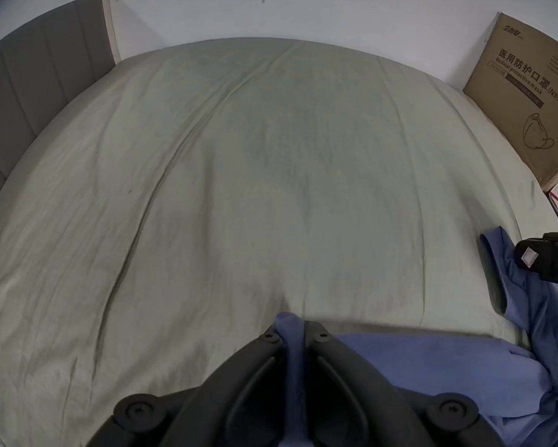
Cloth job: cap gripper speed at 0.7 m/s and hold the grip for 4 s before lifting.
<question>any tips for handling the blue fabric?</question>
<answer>soft and floppy, lift slowly, don't yank</answer>
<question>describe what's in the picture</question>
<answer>A gripper pinches a piece of blue fabric over a wrinkled greyish sheet, with another dark gripper-like part near the fabric at the right and a cardboard mask carton behind.</answer>
<question>How far into the scene is the surface at column 397, row 268, counting from the camera (mm)? Just the number.</question>
<answer>160</answer>
<question>farther from camera: the surface at column 336, row 59 or the surface at column 187, row 303?</question>
<answer>surface at column 336, row 59</answer>
<question>Estimate depth: the blue shirt near column 424, row 368. I need it in mm. Just the number.</question>
<answer>119</answer>
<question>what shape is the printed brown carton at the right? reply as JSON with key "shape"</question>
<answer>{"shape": "rectangular"}</answer>
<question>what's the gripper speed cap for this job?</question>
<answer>The gripper speed is capped at 0.7 m/s.</answer>
